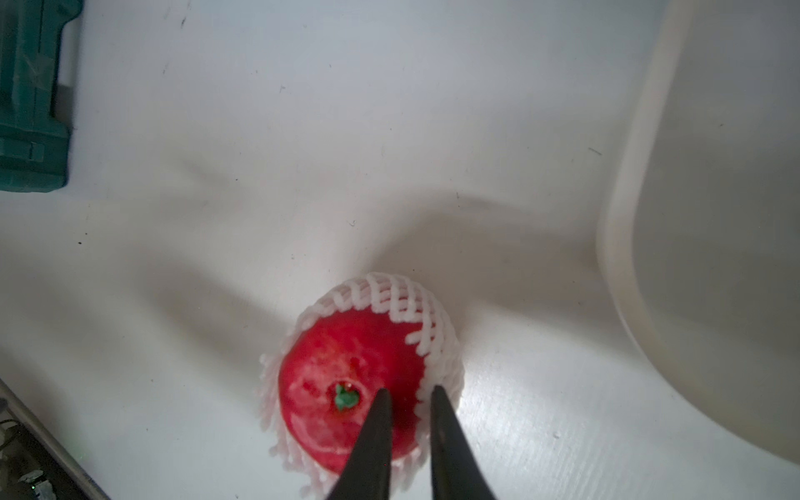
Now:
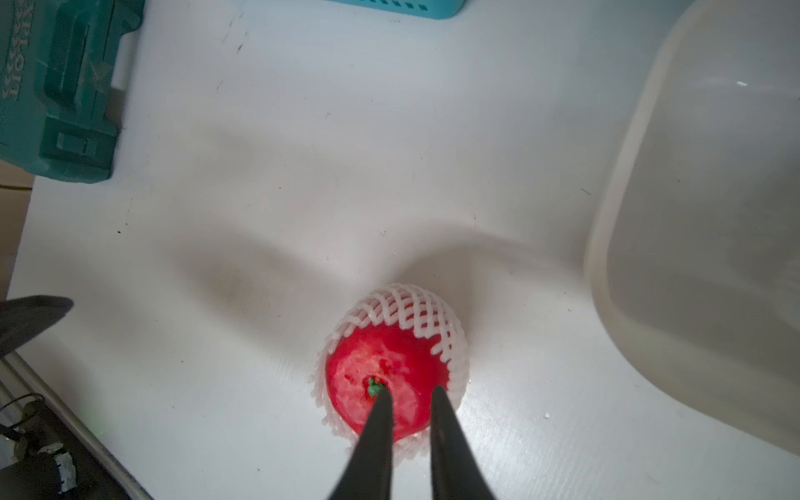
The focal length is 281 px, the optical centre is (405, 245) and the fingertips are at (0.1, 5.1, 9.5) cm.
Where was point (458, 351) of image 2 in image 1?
[445, 346]
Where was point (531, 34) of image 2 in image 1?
out of view
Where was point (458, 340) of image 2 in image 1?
[445, 334]
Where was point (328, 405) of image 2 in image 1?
[280, 427]
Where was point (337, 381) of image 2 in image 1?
[293, 393]
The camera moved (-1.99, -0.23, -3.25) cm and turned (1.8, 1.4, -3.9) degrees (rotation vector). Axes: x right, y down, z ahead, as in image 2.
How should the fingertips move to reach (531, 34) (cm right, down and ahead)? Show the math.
Match in image 1: out of view, so can't triangulate
Depth ≈ 18.1 cm
Right of the camera ≈ 8.1 cm
Down from the camera ≈ -12.7 cm
From the fingertips = (right, down, depth) - fingertips = (8.1, -12.7, 18.1) - (0.1, 5.1, 9.5) = (8.0, -17.8, 8.6) cm
Would the fingertips close on that exact spot? no
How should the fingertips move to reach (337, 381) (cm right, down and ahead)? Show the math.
Match in image 1: (293, 393)
Lens distortion: small
Without the rotation = (293, 393) rotated by (-1.8, -1.4, 3.9) degrees = (273, 398)
Parallax in x = 273 - 337 = -64 px
Pixels from centre = 273 - 405 = -132 px
Depth = (focal length * move right - pixels from centre * move ahead) / parallax = (281 * (-1.99) - (-132) * (-3.25)) / (-64) = (-559.19 - 429) / (-64) = -988.19 / (-64) = 15.4 cm
Right of the camera ≈ -3.8 cm
Down from the camera ≈ 7.0 cm
From the fingertips = (right, down, depth) - fingertips = (-3.8, 7.0, 15.4) - (0.1, 5.1, 9.5) = (-3.9, 1.9, 5.9) cm
Would the fingertips close on that exact spot? no
